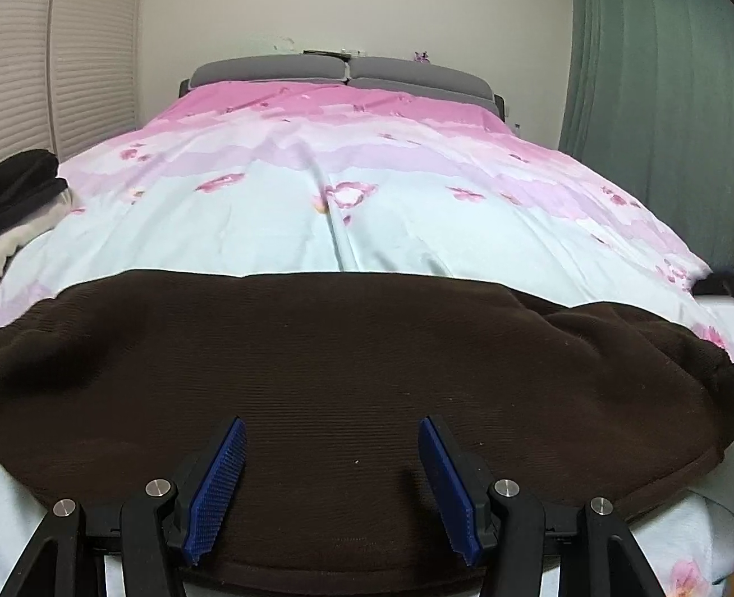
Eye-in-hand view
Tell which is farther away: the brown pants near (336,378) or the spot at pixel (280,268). The spot at pixel (280,268).
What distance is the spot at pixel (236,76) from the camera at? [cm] 152.1 cm.
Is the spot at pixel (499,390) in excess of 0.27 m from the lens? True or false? False.
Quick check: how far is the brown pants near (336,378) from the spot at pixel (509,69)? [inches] 100.4 in.
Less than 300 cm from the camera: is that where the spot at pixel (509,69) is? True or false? True.
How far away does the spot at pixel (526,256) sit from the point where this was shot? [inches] 12.9 in.
